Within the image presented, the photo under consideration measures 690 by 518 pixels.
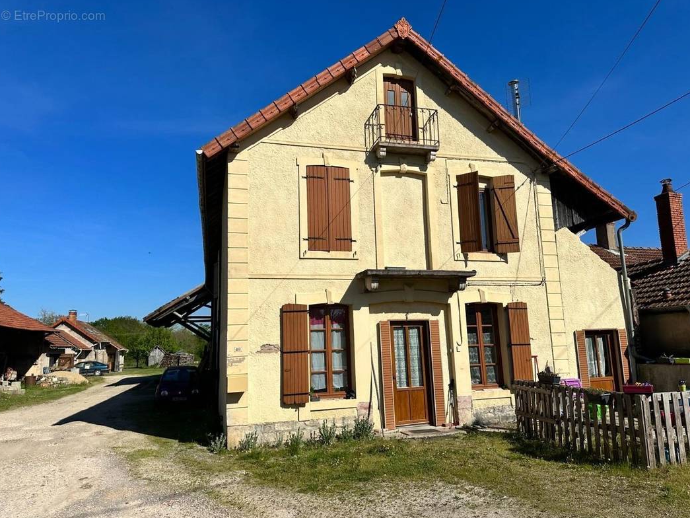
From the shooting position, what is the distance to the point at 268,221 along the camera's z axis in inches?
369

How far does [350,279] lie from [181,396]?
7428 mm

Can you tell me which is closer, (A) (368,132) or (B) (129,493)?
(B) (129,493)

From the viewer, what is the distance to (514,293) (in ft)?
34.9

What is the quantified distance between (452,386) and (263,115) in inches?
261

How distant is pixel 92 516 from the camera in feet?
18.0

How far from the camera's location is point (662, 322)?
11.2 meters

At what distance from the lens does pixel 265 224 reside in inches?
368

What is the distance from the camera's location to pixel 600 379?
438 inches

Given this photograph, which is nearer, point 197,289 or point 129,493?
point 129,493

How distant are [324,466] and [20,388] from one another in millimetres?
18441

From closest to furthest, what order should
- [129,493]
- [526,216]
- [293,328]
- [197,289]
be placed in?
[129,493]
[293,328]
[526,216]
[197,289]

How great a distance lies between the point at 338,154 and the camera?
1008cm

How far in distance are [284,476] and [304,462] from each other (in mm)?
703

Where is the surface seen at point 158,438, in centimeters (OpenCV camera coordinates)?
(-376, 361, 971)

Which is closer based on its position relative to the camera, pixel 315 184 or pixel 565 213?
pixel 315 184

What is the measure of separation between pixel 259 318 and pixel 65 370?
1124 inches

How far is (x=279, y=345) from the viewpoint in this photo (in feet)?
29.6

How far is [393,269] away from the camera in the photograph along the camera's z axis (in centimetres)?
960

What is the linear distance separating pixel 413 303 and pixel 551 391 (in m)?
3.07

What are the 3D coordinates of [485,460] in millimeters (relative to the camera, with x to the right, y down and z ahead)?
(2112, 3017, 7265)

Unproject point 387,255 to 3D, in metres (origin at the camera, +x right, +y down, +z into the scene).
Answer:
(0.88, -0.08, 10.08)

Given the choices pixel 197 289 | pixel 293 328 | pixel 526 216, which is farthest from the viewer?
pixel 197 289
